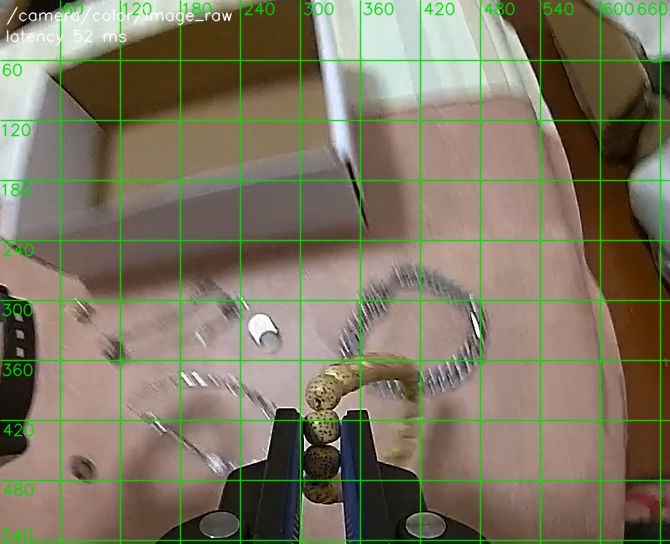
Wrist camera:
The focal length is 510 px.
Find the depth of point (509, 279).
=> 9.6 inches
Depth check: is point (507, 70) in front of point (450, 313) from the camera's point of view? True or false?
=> False
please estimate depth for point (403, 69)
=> 11.7 inches
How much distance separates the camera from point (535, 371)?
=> 8.9 inches
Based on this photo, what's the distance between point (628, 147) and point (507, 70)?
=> 19.6 inches
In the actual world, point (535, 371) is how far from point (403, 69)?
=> 7.6 inches
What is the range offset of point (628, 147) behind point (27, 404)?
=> 20.3 inches
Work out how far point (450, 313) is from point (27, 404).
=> 7.4 inches
